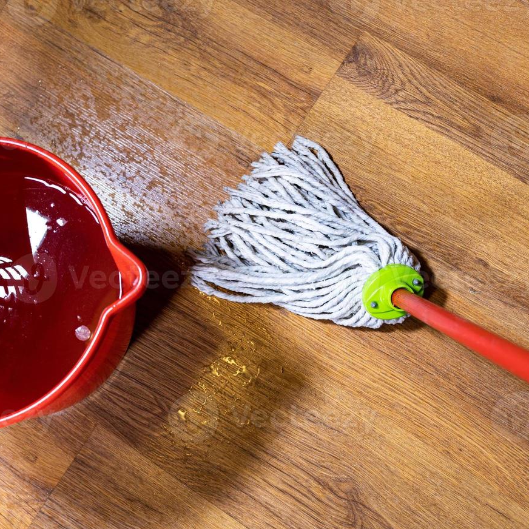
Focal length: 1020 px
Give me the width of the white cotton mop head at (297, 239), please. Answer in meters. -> 0.178 m
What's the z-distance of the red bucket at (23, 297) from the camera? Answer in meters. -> 1.086 m
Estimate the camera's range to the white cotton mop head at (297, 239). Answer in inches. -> 43.2 in
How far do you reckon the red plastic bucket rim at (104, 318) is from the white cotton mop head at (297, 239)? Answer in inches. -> 9.8 in
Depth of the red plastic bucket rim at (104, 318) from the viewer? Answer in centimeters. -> 96.0 cm
